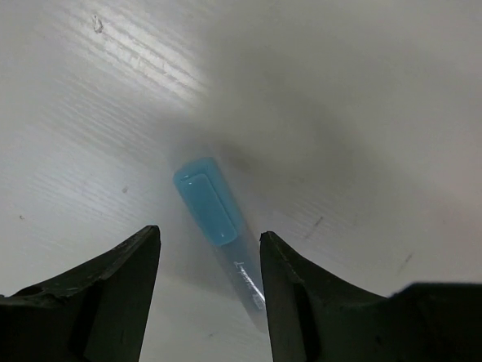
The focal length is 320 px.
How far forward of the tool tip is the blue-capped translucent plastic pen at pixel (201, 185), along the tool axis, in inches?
Around 1.0 inches forward.

